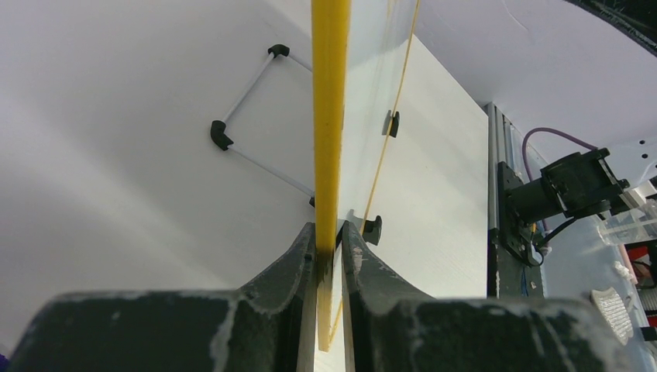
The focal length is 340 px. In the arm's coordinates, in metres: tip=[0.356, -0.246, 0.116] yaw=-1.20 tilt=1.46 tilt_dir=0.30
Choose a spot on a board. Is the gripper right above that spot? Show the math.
Board: pixel (343, 60)
Spot straight below the gripper: (239, 287)
Offset right in the image ≈ -0.050 m (measured parallel to the ground, though from here the point appears right of the landing spot)
Offset up in the image ≈ -0.010 m (measured parallel to the ground, though from here the point appears above the landing spot)
Image right, in the arm's axes = (cos(yaw), sin(yaw)) = (cos(-1.20), sin(-1.20)) = (0.362, -0.932)
Image up, in the arm's axes = (-sin(yaw), cos(yaw)) = (0.932, 0.362)
Move = offset right × image right + offset up × image up = -0.050 × (0.362, -0.932) + (-0.010) × (0.932, 0.362) = (-0.027, 0.043) m
Target = tip + move = (0.356, -0.246) + (-0.027, 0.043) = (0.329, -0.203) m
Length of the move = √((-0.027)² + 0.043²) = 0.051 m
Lined up (within 0.02 m)? 0.051 ≥ 0.02, so no
